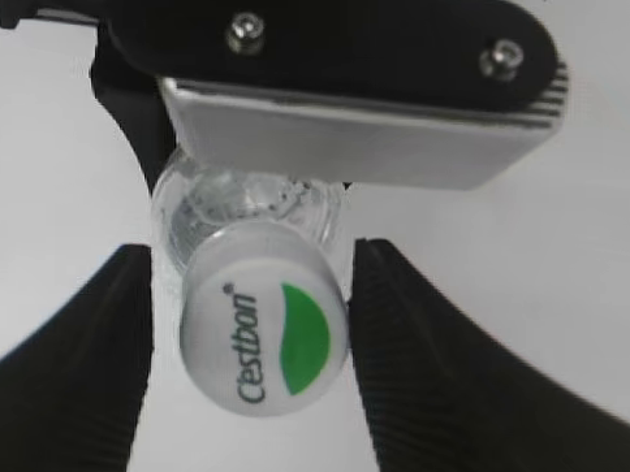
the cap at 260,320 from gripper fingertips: 9 mm
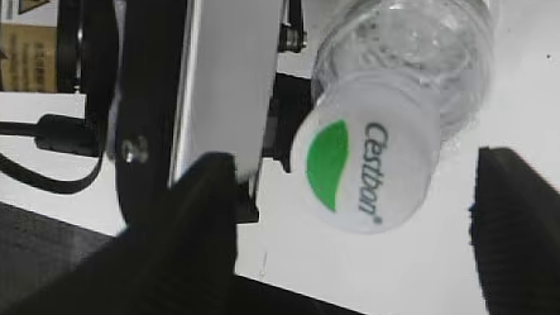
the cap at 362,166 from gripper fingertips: 14 mm
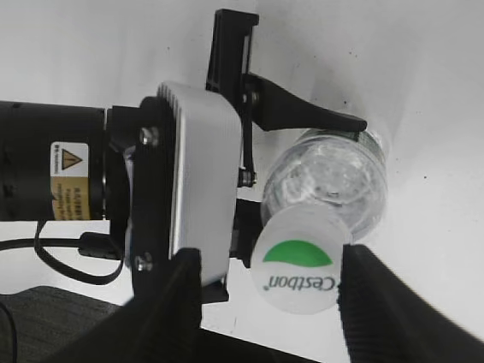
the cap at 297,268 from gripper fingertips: 13 mm
